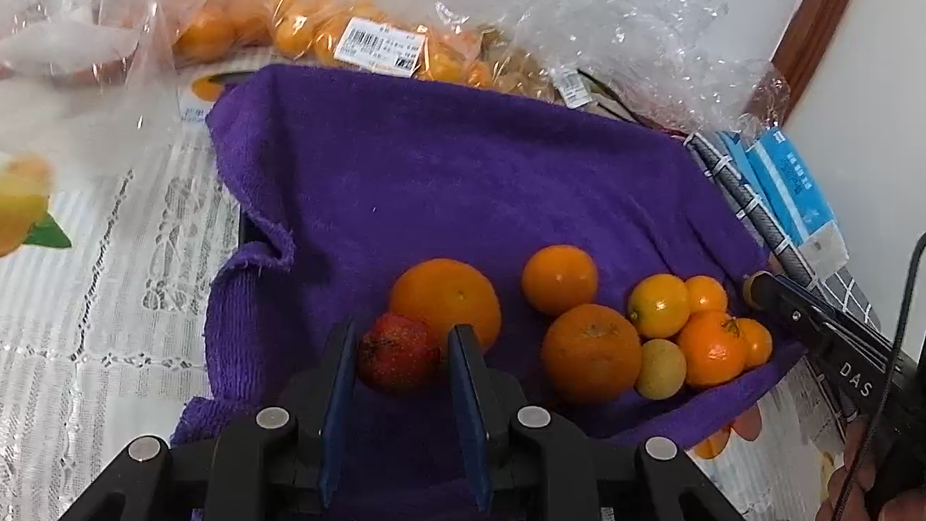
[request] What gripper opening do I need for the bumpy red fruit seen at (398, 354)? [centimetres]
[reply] 2.3 centimetres.
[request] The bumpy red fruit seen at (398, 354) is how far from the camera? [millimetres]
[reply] 113 millimetres.
